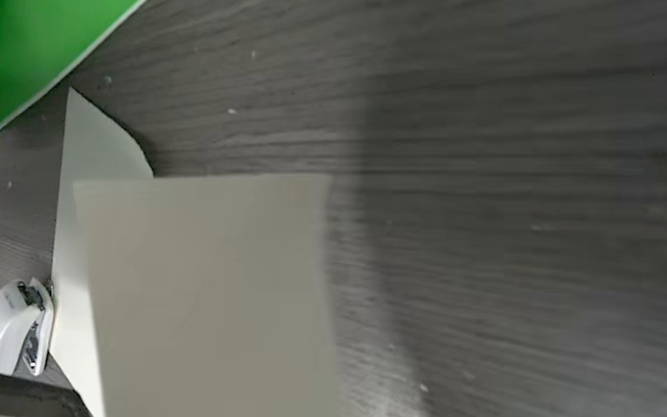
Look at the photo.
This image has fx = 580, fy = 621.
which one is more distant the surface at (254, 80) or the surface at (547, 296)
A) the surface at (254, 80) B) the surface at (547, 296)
A
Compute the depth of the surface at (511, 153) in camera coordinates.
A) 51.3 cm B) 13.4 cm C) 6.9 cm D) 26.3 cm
B
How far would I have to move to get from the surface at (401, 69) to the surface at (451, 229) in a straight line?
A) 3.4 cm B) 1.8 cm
A
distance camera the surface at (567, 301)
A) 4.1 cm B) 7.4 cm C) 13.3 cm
C
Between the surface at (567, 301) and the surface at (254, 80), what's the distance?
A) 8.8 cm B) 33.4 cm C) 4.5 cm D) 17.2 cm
A
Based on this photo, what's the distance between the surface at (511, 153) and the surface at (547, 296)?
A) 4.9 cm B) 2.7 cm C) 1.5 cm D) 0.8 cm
B
